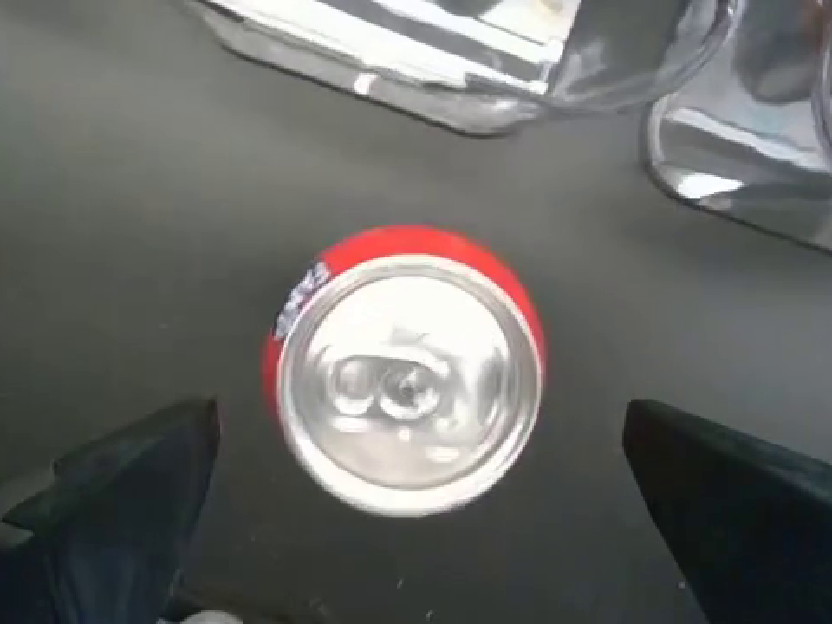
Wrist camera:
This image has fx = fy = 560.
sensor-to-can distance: 0.12 m
